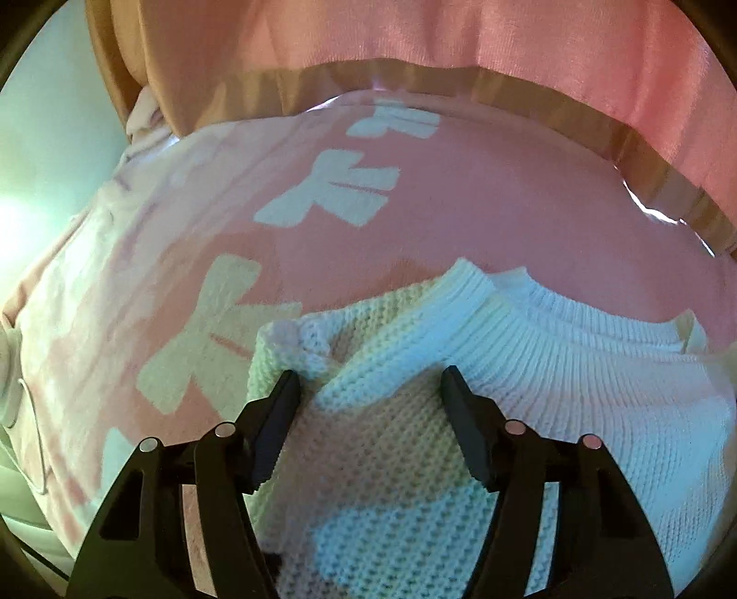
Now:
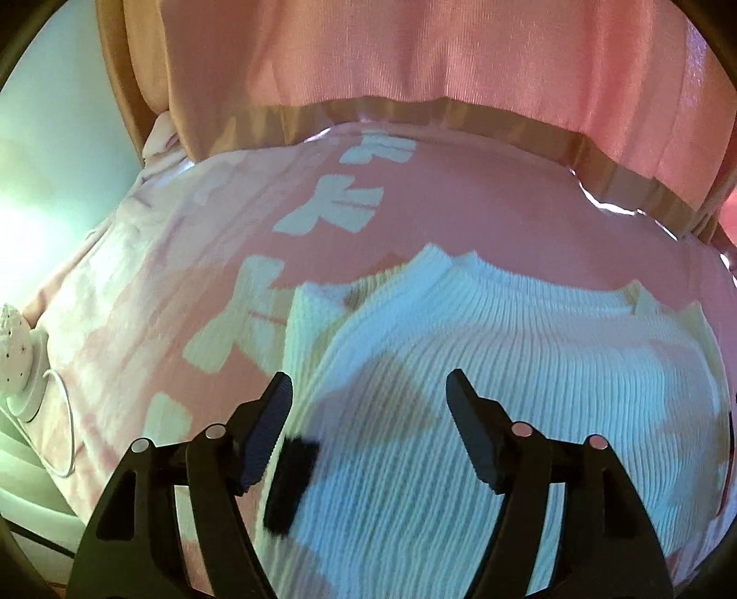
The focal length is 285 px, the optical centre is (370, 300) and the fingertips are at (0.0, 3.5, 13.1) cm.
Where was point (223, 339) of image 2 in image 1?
[179, 371]
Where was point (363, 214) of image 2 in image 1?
[371, 202]
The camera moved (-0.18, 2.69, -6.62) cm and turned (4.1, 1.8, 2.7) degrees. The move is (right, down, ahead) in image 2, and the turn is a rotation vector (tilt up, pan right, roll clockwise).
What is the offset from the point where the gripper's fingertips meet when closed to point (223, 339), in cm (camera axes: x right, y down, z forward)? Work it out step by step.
Match in image 1: (179, 371)
Lens distortion: too large to triangulate
Depth by eye ≈ 19.7 cm
Right of the camera ≈ -11.4 cm
Down from the camera ≈ 3.0 cm
From the fingertips = (right, down, depth) − fingertips = (-11.4, 3.0, 19.7) − (0.0, 3.5, 13.1) = (-11.4, -0.5, 6.6) cm
Between the fingers? no
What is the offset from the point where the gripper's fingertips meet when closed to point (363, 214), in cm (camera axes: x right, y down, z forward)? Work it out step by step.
Match in image 1: (371, 202)
Lens distortion: too large to triangulate
Depth by eye ≈ 27.6 cm
Right of the camera ≈ -0.7 cm
Down from the camera ≈ -8.6 cm
From the fingertips = (right, down, depth) − fingertips = (-0.7, -8.6, 27.6) − (0.0, 3.5, 13.1) = (-0.7, -12.1, 14.5) cm
Between the fingers? no
